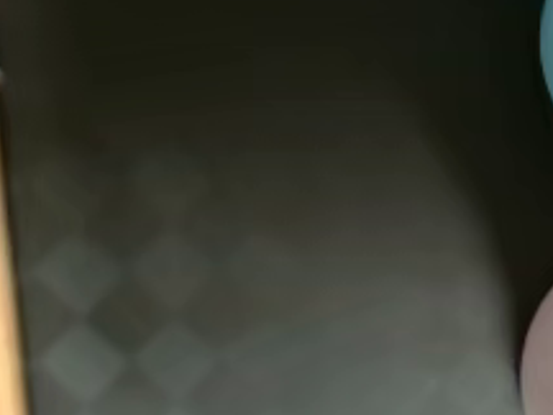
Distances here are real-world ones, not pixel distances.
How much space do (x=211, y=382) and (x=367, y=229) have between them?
0.044 meters

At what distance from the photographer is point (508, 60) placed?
0.169m

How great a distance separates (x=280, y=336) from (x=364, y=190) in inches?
1.34

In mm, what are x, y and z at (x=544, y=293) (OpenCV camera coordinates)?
(57, 18, 169)

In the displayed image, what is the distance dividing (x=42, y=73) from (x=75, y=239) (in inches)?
1.24

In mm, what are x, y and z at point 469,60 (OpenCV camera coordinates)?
(40, -30, 169)

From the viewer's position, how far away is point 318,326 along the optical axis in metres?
0.169

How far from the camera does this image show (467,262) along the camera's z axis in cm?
16.9

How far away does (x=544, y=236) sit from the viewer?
0.169 m

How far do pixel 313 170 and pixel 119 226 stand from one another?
39mm

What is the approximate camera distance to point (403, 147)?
0.169 metres

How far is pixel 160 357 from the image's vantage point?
168 millimetres

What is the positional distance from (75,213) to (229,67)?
0.133 ft

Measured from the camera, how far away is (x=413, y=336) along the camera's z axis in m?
0.169

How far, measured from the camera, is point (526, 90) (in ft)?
0.555

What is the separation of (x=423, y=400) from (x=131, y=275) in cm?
6.4

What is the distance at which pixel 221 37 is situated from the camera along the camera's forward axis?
0.168m

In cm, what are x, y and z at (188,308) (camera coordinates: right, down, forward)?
(-1.7, 2.0, 16.8)
